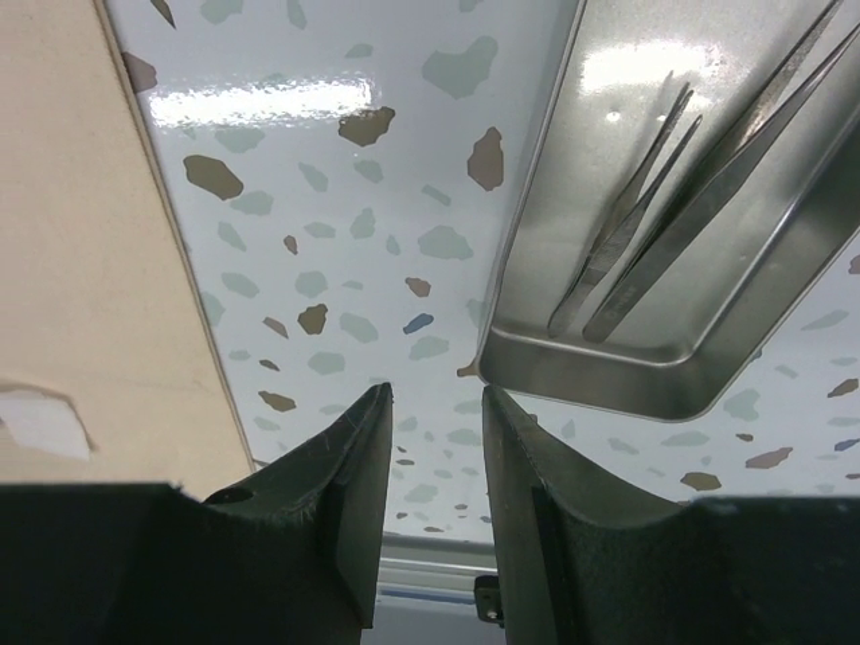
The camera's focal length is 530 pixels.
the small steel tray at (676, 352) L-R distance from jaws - right by 10 centimeters
